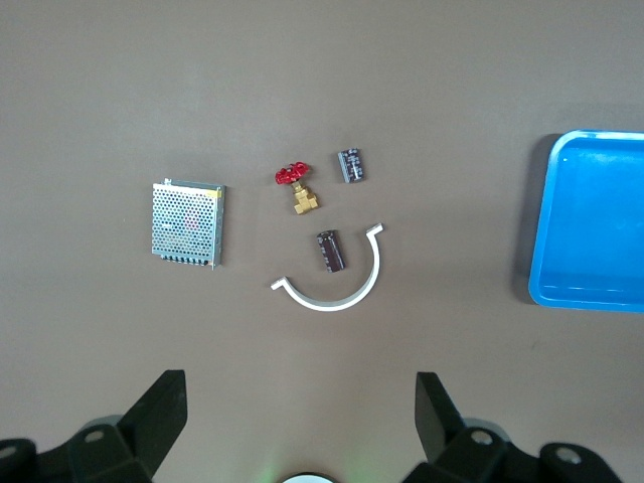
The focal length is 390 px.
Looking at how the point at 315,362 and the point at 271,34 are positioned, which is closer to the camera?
the point at 271,34

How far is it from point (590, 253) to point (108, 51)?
2.632ft

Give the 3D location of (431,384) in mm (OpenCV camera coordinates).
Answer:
(37, 49, 136)

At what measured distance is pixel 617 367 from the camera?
0.644m

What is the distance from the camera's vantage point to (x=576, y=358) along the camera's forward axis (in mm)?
644

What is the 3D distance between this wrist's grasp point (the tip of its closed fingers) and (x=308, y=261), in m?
0.471

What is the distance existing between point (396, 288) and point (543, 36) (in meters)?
0.423

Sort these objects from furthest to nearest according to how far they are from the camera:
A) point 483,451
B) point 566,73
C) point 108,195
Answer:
point 108,195
point 566,73
point 483,451

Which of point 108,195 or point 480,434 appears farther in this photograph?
point 108,195

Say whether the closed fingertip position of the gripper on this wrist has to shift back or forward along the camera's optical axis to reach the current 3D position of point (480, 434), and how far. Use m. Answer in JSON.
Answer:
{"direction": "back", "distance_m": 0.061}

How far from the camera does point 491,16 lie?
548mm

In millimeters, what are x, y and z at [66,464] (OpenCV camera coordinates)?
(-66, 56, 99)

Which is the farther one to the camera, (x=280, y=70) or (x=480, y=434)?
(x=280, y=70)

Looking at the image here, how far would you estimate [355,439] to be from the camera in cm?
69.5

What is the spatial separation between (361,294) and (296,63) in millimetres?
361

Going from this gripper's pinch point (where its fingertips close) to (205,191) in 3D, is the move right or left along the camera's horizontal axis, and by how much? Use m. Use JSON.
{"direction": "left", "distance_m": 0.167}

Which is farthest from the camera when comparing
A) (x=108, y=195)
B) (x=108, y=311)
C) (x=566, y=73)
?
(x=108, y=311)

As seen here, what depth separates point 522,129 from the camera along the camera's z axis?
1.888 feet

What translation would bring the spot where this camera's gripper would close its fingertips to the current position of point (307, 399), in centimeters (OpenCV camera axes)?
(-2.1, 20.9, 52.0)

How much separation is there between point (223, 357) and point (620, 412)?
68.5cm

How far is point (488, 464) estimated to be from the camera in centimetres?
9.4

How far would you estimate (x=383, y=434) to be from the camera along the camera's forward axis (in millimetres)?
690

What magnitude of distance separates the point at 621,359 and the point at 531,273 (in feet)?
0.776

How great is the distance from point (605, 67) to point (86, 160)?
794 mm

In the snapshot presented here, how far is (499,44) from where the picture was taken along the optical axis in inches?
21.82

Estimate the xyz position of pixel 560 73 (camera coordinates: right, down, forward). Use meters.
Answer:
(0.340, -0.248, 0.558)

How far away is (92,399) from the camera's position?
70.5 centimetres
